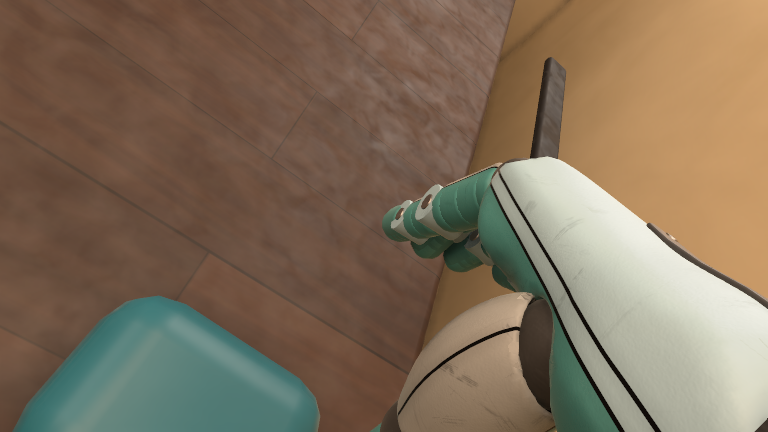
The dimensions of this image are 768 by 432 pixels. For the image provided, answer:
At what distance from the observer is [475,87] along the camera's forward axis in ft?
2.71

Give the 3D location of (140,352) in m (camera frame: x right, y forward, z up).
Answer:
(-0.152, 0.306, -0.085)

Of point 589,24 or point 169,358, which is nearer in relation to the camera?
point 169,358

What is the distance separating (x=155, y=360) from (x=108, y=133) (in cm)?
23.1

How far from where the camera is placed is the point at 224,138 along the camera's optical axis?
50.2cm

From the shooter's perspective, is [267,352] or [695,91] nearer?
[267,352]

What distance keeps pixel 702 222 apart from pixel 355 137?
2.211 ft

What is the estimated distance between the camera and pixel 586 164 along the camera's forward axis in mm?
1286

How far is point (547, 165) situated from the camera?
0.13 metres

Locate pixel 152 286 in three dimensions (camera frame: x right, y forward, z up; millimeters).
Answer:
(-190, 402, -58)

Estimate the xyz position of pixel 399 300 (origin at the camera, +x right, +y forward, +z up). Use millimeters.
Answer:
(17, 542, -94)

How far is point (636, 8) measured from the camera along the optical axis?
1.57 metres

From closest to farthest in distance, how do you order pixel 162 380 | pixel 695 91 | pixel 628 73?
pixel 162 380 < pixel 695 91 < pixel 628 73

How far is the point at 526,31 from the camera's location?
2.28 m

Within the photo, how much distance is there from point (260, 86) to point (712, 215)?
0.80 meters

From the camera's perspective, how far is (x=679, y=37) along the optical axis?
50.42 inches

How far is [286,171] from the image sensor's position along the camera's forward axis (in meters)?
0.53

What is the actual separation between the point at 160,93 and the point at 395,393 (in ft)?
1.24

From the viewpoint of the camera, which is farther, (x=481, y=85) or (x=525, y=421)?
(x=481, y=85)

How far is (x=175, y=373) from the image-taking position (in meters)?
0.31

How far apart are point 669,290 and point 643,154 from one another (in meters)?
1.19

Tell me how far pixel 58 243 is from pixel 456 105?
1.877 ft

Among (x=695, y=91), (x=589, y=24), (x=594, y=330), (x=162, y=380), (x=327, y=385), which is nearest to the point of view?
(x=594, y=330)
